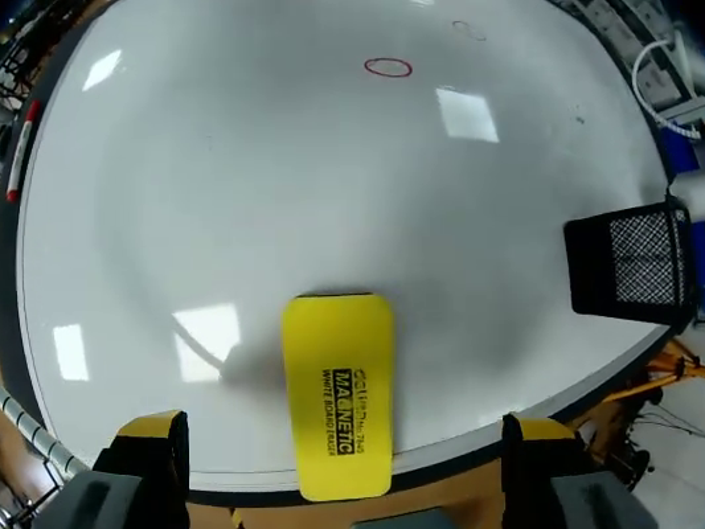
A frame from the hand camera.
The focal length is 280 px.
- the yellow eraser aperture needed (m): 0.046
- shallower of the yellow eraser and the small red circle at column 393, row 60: yellow eraser
